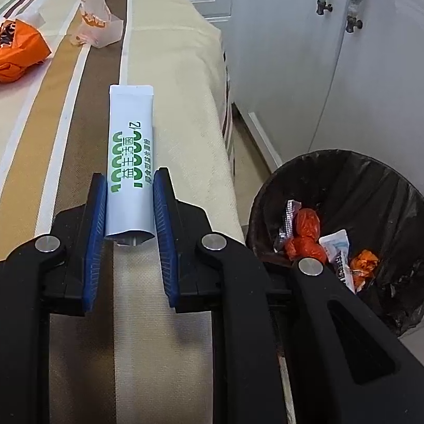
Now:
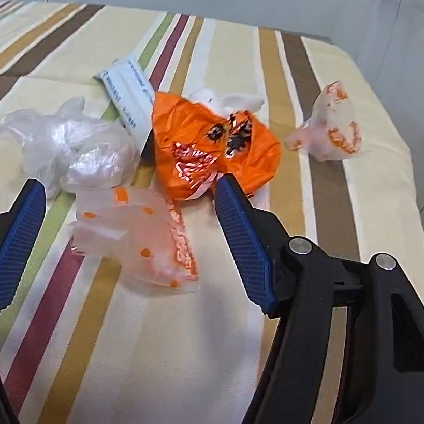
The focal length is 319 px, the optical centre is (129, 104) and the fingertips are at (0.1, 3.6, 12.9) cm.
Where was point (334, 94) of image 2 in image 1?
out of view
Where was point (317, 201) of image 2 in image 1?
[86, 70]
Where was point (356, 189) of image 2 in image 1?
[128, 57]
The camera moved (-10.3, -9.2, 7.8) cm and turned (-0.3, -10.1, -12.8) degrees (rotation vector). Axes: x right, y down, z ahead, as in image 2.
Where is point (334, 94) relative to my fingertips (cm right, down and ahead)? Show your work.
Match in image 1: out of view, so can't triangulate
Depth by eye: about 17.7 cm
Right of the camera: about 13.4 cm
Down from the camera: about -0.6 cm
Offset = (right, down, depth) - fingertips = (13.4, -0.6, 17.7) - (0.1, 3.6, 12.9) = (13.3, -4.2, 4.8) cm
If I closed now, would that point be between the fingertips? no
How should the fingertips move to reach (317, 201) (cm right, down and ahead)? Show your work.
Match in image 1: (86, 70)
Lens distortion: too large to triangulate
Depth by eye: about 17.0 cm
Right of the camera: about 11.9 cm
Down from the camera: about 6.2 cm
Offset = (right, down, depth) - fingertips = (11.9, 6.2, 17.0) - (0.1, 3.6, 12.9) = (11.8, 2.6, 4.1) cm
If I closed now, would that point be between the fingertips? no
